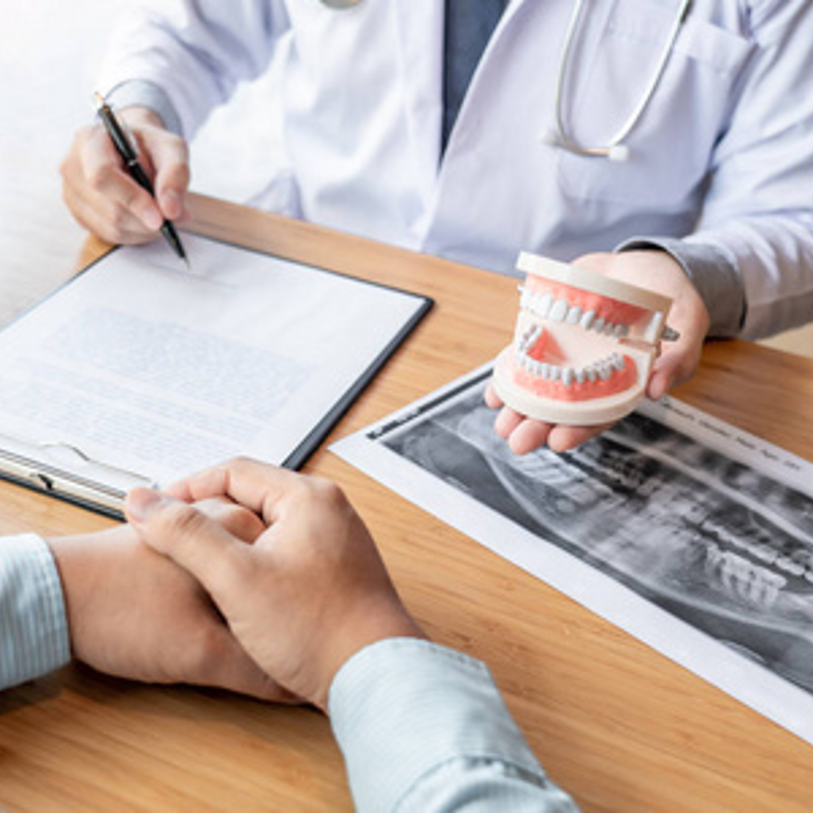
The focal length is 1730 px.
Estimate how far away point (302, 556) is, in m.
0.82
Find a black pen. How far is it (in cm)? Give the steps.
Location: (136, 166)
Endpoints: (96, 96), (188, 266)
Span in pixels = √((188 - 96)² + (266 - 96)²) = 193 px
Real span ≈ 12.7 cm
Depth = focal length × real span / span in pixels = 1730 × 12.7 / 193 = 113.8 cm
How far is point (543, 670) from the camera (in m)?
0.84
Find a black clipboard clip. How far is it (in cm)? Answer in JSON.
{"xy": [50, 467], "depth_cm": 91.2}
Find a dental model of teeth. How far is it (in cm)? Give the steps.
Location: (578, 345)
Endpoints: (521, 413), (632, 285)
Span in pixels = √((632 - 521)² + (413 - 285)²) = 169 px
Real span ≈ 9.2 cm
Depth = focal length × real span / span in pixels = 1730 × 9.2 / 169 = 94.2 cm
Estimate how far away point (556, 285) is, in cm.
92.3
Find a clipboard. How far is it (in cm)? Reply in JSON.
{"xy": [104, 470], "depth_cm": 91.6}
